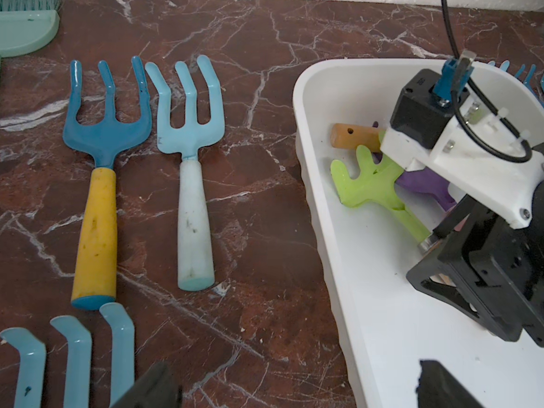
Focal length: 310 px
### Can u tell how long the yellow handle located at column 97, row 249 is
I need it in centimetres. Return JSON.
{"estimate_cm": 10.2}

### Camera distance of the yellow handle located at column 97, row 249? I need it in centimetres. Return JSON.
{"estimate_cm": 21.5}

